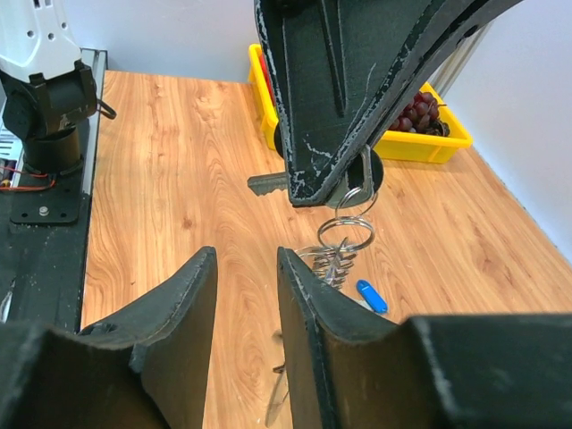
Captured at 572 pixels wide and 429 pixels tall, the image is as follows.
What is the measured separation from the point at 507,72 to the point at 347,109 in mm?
796

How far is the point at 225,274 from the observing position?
1.458ft

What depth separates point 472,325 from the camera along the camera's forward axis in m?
0.04

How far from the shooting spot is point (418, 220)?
24.09 inches

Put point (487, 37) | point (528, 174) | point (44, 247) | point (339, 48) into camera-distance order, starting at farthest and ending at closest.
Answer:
point (487, 37) > point (528, 174) > point (44, 247) > point (339, 48)

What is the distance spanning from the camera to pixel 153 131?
1.877 ft

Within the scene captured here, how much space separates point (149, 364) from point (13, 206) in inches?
18.07

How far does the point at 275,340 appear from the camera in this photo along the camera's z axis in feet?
1.34

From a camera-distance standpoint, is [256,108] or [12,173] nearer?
[12,173]

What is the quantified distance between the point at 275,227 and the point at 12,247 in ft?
1.01

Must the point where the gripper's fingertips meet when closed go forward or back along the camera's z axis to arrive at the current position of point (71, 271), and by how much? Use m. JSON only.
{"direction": "forward", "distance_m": 0.239}

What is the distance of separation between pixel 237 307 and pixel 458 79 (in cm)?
75.1

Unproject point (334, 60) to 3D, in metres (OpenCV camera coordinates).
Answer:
(0.016, -0.052, 0.130)

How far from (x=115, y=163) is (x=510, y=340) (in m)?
0.54

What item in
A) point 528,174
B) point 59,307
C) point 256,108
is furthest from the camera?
point 528,174

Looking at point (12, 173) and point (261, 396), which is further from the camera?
point (12, 173)

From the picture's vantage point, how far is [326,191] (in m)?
0.14

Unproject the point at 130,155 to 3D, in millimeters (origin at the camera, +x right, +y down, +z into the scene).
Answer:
(-220, -83, 524)

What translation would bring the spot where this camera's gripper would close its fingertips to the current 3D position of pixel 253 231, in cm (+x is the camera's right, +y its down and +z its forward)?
(-2.4, 0.5, 35.1)

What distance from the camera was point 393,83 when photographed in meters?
0.12

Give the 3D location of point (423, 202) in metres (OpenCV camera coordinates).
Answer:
(0.221, -0.020, 0.645)

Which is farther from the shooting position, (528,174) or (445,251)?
(528,174)

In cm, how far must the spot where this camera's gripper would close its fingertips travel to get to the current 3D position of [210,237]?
33.3

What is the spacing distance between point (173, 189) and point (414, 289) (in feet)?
1.13

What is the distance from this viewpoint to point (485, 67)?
81.8 centimetres

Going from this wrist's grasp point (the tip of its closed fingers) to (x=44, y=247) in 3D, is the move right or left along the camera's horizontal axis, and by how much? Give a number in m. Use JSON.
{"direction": "left", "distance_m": 0.244}

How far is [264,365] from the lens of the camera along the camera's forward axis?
38.9 cm
